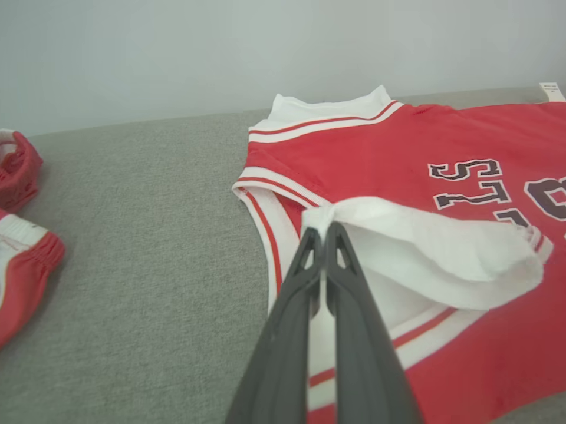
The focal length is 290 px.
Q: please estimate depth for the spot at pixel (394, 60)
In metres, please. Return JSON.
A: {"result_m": 0.448}
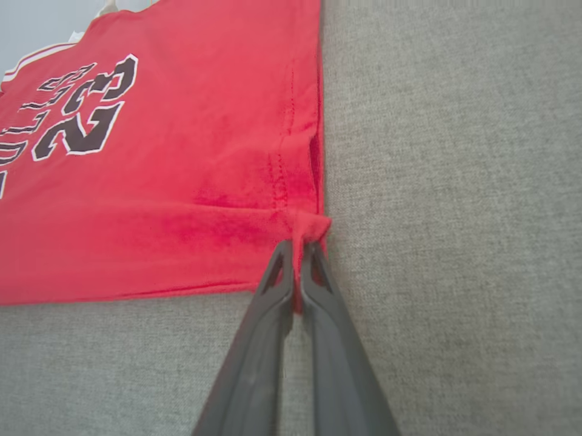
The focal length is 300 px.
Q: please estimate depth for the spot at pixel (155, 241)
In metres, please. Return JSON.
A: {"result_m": 0.151}
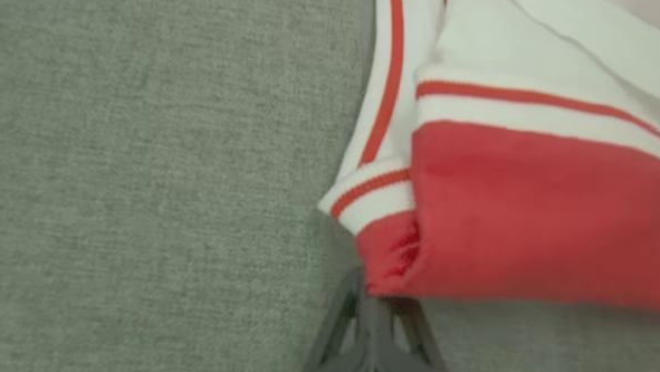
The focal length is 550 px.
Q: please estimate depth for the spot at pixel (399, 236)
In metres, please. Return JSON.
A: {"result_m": 0.109}
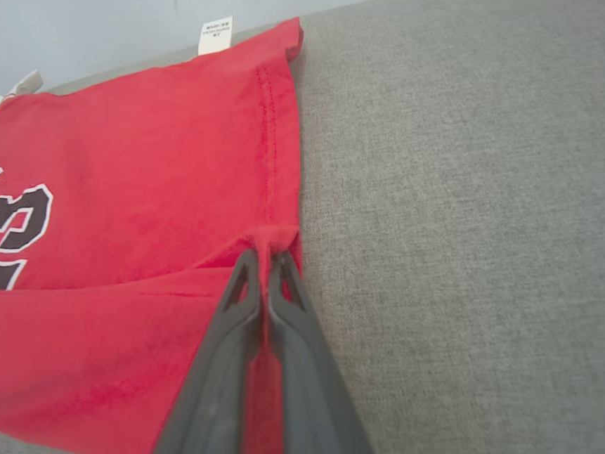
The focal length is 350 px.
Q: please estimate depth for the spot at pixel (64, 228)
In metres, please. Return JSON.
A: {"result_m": 0.176}
